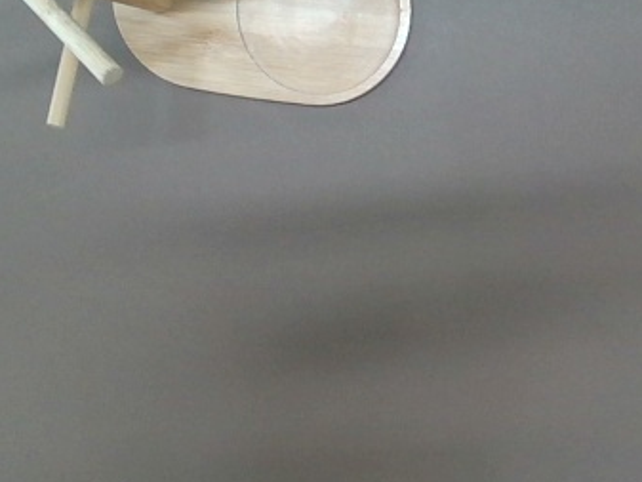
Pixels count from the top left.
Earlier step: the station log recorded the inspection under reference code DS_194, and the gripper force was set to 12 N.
I'd like the distance from the camera to the point at (250, 391). (Unit: cm) Use a full sentence.
Relative to the camera, the point at (250, 391) sits at a depth of 61.8 cm.
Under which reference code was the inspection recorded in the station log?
DS_194
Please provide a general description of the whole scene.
The photo shows a largely empty grey surface with soft, dark shadows across it. At the top edge, part of a pale wooden object with a rounded base is visible, and light-coloured rods extend near the upper left corner.
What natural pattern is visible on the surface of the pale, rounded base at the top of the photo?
Wood grain
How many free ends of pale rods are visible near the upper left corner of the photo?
Two
From the camera, how far is the rack at (261, 4) (cm)? Use a full sentence.
In this image, the depth of the rack at (261, 4) is roughly 53.9 cm.
